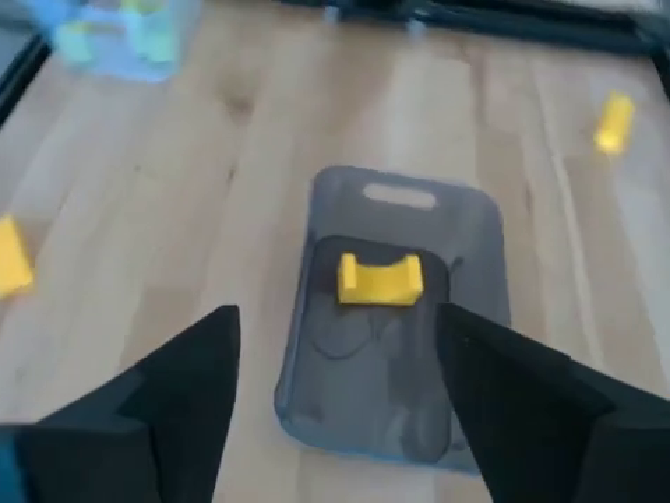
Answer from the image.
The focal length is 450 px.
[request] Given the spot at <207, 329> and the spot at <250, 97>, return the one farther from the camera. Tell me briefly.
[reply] Probably the spot at <250, 97>.
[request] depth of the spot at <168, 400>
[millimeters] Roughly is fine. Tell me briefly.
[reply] The spot at <168, 400> sits about 60 mm away.
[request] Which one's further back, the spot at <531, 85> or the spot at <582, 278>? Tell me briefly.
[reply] The farther one is the spot at <531, 85>.
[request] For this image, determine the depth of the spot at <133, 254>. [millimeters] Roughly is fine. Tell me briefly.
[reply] I'd estimate 370 mm.
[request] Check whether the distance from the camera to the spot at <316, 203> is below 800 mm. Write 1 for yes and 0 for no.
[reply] 1
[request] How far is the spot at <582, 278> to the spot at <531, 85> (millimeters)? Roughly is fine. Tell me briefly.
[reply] They're about 251 mm apart.
